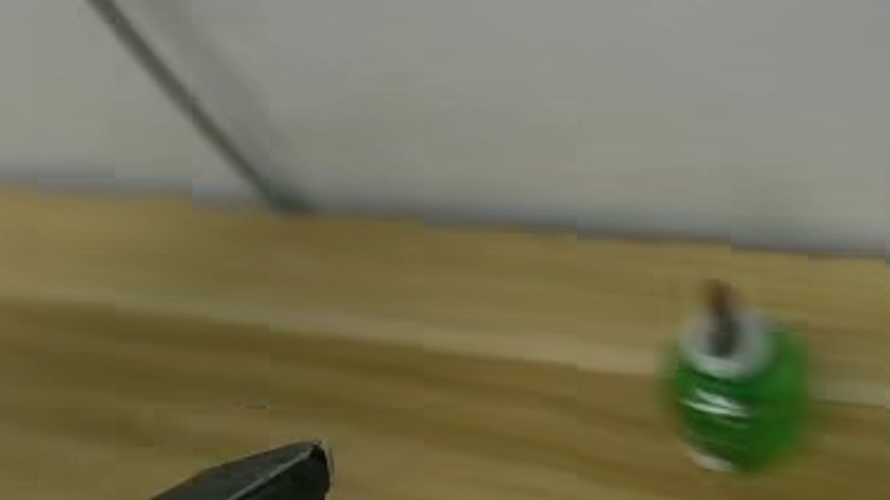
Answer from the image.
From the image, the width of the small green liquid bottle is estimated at 5 cm.
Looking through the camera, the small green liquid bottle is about 27 cm away.
